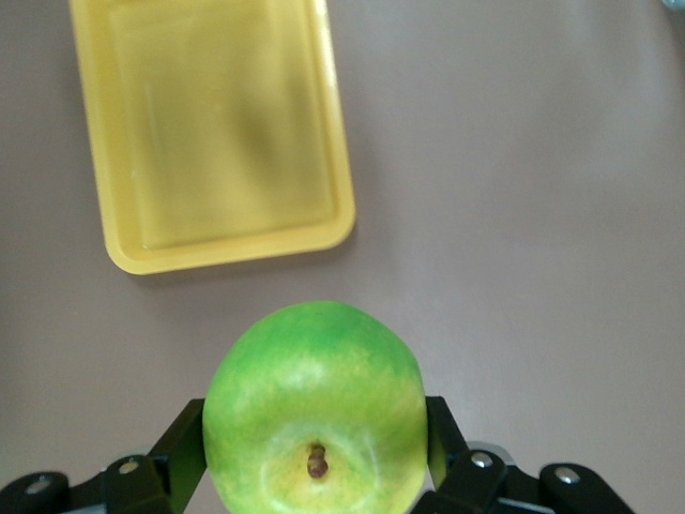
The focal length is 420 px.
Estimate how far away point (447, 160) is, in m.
0.42
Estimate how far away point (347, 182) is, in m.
0.41
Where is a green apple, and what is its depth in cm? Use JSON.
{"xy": [315, 422], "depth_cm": 12.5}
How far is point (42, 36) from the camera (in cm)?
46.7
